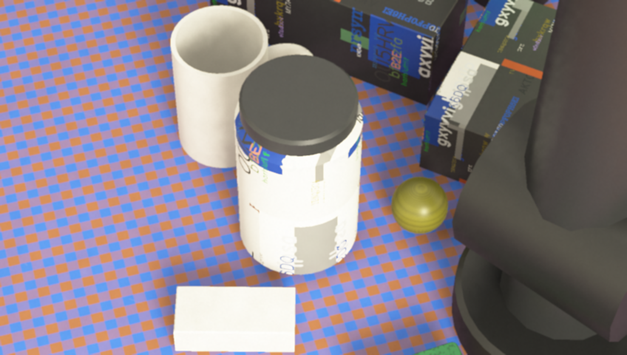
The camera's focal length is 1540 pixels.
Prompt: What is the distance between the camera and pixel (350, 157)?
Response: 978 millimetres

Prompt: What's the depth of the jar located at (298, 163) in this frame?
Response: 958 millimetres

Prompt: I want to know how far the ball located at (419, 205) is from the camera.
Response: 1052 millimetres

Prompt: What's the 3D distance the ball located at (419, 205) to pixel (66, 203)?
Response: 252 millimetres

